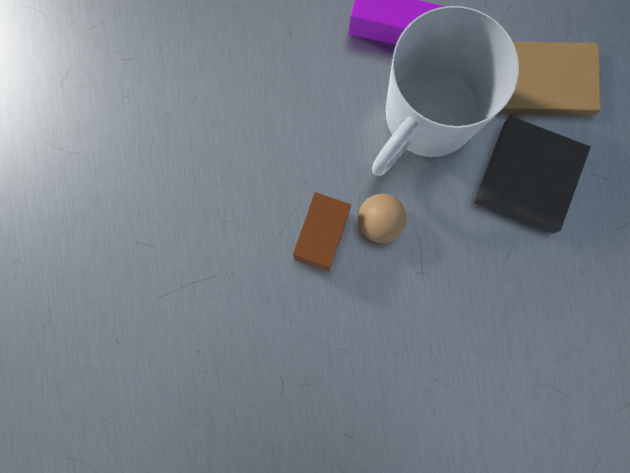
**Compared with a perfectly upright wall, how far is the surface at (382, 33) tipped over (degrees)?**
0

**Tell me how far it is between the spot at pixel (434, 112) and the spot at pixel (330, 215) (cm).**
13.7

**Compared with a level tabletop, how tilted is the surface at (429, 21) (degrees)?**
87

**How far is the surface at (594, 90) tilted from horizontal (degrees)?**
1

